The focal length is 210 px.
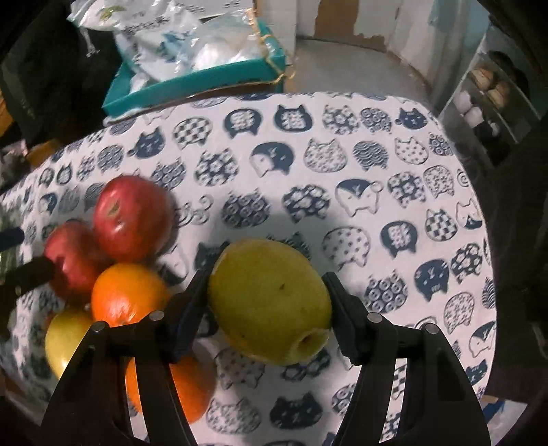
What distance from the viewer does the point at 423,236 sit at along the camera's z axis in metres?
0.154

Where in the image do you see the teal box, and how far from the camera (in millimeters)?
(206,82), 295 millimeters

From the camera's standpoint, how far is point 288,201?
0.181 metres

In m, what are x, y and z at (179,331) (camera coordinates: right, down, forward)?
(-0.032, 0.041, 0.067)

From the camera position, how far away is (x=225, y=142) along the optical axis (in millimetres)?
192

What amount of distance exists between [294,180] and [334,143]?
0.058 meters

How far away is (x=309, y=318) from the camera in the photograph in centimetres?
7.6

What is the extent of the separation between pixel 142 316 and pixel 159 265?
0.064 meters

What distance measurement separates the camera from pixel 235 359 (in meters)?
0.136

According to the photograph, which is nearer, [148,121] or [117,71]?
[148,121]

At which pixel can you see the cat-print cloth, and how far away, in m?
[343,154], 0.189 m

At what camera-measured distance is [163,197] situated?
15.2 cm

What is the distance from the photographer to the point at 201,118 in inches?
7.62

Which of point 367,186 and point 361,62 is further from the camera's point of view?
point 361,62

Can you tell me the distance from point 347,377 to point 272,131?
0.228 metres

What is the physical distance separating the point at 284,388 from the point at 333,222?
5.63 inches

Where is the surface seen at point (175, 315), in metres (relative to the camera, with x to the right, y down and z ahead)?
(-0.036, 0.038, 0.075)

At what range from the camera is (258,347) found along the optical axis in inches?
2.95

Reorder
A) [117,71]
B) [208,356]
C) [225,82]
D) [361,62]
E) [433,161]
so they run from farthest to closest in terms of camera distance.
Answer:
[361,62] > [117,71] > [225,82] > [433,161] > [208,356]
